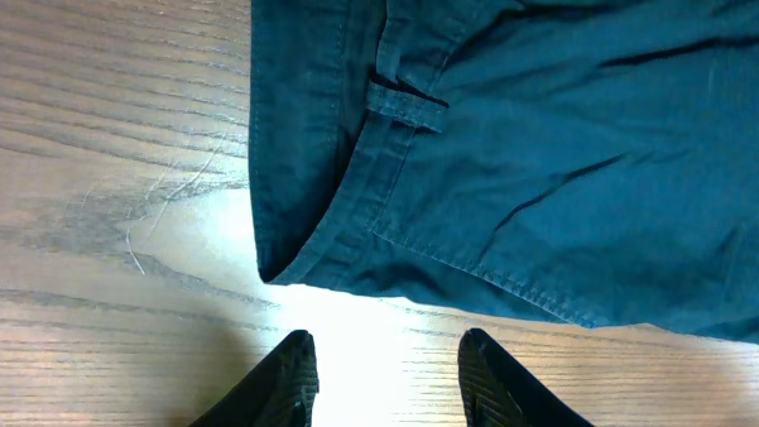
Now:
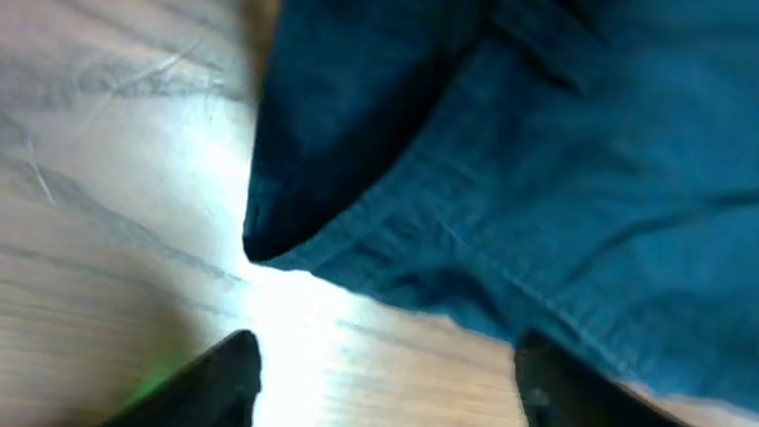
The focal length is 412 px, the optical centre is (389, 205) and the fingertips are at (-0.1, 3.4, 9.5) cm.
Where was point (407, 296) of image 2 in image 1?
[368, 286]
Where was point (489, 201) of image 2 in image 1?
[401, 213]
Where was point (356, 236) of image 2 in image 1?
[321, 252]
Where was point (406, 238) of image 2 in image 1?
[355, 247]
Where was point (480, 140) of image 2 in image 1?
[381, 178]
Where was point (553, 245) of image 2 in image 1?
[460, 232]
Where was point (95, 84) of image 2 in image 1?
[158, 198]
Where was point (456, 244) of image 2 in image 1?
[392, 245]
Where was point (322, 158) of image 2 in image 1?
[297, 210]
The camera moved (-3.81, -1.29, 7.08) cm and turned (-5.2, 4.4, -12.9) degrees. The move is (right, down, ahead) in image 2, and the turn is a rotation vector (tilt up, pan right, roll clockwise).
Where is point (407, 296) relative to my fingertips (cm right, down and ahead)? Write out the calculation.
Same point in image 1: (368, 286)
Lens distortion: small
Corrected for the turn = (368, 286) rotated by (5.2, -4.4, 12.9) degrees = (323, 238)
Parallax in x = 323 - 407 = -84 px
Pixels from centre = 323 - 389 = -66 px
Depth = (focal length × move right - pixels from centre × move ahead) / parallax = (412 × (-3.81) - (-66) × 7.08) / (-84) = (-1569.72 - (-467.28)) / (-84) = -1102.44 / (-84) = 13.1 cm
Right of the camera = (x - centre x) × depth / focal length = (407 - 389) × 13.1 / 412 = 0.6 cm
Down from the camera = (y - centre y) × depth / focal length = (296 - 205) × 13.1 / 412 = 2.9 cm
Offset = (right, down, depth) - fingertips = (0.6, 2.9, 13.1) - (-0.1, 3.4, 9.5) = (0.7, -0.5, 3.6) cm
Between the fingers? no
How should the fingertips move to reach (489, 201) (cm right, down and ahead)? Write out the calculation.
Same point in image 1: (401, 213)
Lens distortion: small
Corrected for the turn = (401, 213) rotated by (5.2, -4.4, 12.9) degrees = (372, 175)
Parallax in x = 372 - 489 = -117 px
Pixels from centre = 372 - 389 = -17 px
Depth = (focal length × move right - pixels from centre × move ahead) / parallax = (412 × (-3.81) - (-17) × 7.08) / (-117) = (-1569.72 - (-120.36)) / (-117) = -1449.36 / (-117) = 12.4 cm
Right of the camera = (x - centre x) × depth / focal length = (489 - 389) × 12.4 / 412 = 3.0 cm
Down from the camera = (y - centre y) × depth / focal length = (201 - 205) × 12.4 / 412 = -0.1 cm
Offset = (right, down, depth) - fingertips = (3.0, -0.1, 12.4) - (-0.1, 3.4, 9.5) = (3.1, -3.5, 2.9) cm
Between the fingers? no
